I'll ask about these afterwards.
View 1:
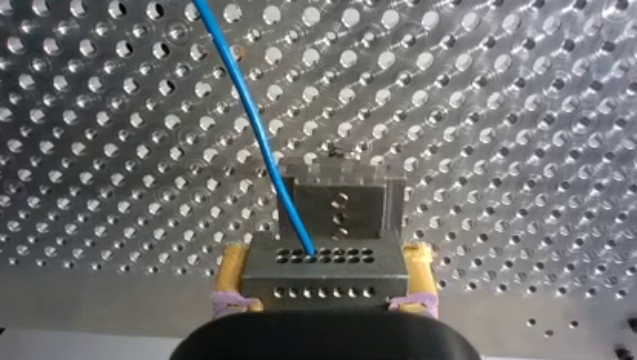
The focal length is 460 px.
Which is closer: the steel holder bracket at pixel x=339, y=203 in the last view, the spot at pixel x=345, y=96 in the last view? The steel holder bracket at pixel x=339, y=203 in the last view
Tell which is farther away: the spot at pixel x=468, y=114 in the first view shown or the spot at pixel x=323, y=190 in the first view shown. The spot at pixel x=468, y=114 in the first view shown
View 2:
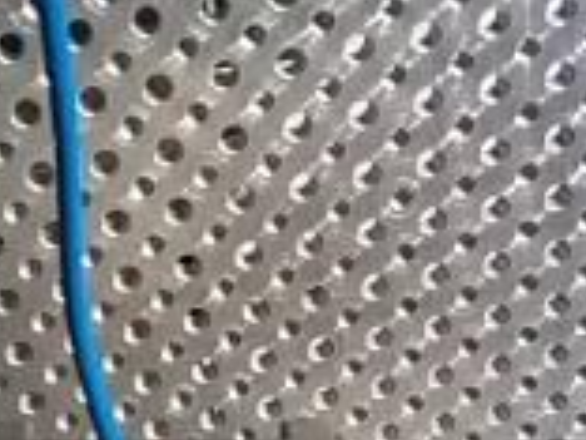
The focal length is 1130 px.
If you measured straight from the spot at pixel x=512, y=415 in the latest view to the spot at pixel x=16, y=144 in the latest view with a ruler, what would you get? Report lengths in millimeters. Approx. 200 mm
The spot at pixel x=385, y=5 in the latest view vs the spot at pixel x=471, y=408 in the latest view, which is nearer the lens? The spot at pixel x=385, y=5 in the latest view
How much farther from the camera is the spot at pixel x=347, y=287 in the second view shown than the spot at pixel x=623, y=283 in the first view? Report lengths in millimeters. 72 mm
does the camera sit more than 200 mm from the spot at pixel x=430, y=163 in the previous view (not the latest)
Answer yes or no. Yes
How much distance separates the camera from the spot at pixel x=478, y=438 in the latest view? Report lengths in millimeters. Approx. 414 mm
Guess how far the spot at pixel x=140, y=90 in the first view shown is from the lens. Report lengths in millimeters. Approx. 261 mm
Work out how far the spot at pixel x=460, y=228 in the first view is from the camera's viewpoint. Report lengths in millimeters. Approx. 292 mm
